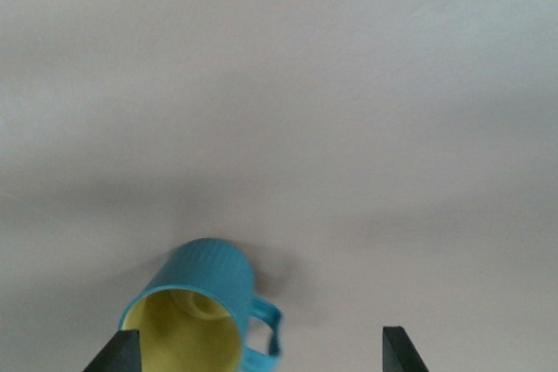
- By how much should the gripper move forward to bring its tips level with the cup at pixel x=193, y=322, in centimeters? Answer in a sentence.
- In the pointing direction, the distance still to close between the jaws and the cup at pixel x=193, y=322 is 14.7 centimetres.
- The cup at pixel x=193, y=322: left or right of the hand? Answer in a sentence.
- For alignment with the cup at pixel x=193, y=322, the direction of travel is left.
